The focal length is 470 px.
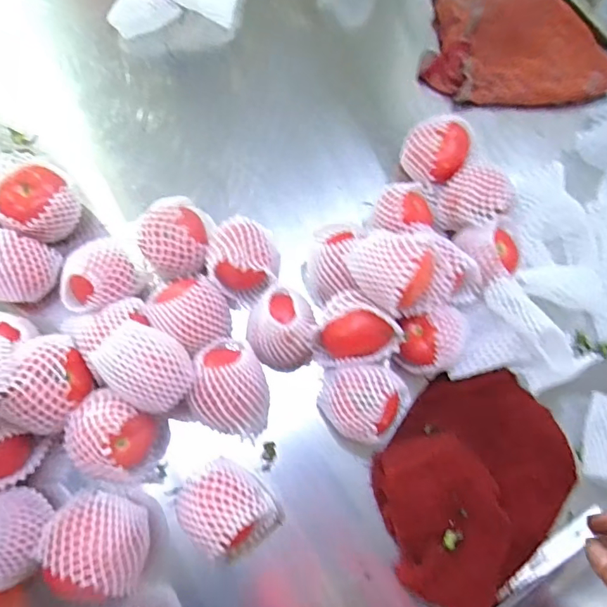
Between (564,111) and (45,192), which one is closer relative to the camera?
(45,192)

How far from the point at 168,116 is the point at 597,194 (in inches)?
21.52

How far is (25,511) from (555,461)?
1.651 feet

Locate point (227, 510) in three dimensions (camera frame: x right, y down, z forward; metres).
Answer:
(-0.067, 0.182, 0.412)

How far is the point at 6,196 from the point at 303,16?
477mm

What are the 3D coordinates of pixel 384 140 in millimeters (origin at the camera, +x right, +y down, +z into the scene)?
(104, -207, 596)

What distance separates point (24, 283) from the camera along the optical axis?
48.2cm

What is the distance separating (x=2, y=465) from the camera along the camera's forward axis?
42.5cm

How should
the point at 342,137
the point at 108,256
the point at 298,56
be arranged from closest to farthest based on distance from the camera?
the point at 108,256 → the point at 342,137 → the point at 298,56

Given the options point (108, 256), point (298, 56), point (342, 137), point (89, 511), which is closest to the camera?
point (89, 511)

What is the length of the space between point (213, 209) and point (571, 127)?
46.1cm

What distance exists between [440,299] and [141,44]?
52.4 cm

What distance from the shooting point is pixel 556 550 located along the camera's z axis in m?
0.467

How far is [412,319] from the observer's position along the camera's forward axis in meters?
0.487

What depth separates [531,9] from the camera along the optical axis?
0.659m

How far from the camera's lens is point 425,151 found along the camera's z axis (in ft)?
1.740

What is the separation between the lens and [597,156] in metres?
0.569

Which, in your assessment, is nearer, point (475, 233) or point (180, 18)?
point (475, 233)

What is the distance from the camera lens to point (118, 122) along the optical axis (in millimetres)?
597

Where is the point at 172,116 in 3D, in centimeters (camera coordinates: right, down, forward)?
(-17.0, -24.1, 60.3)

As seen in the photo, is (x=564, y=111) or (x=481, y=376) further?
(x=564, y=111)

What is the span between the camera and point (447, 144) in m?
0.537

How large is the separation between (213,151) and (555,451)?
514mm
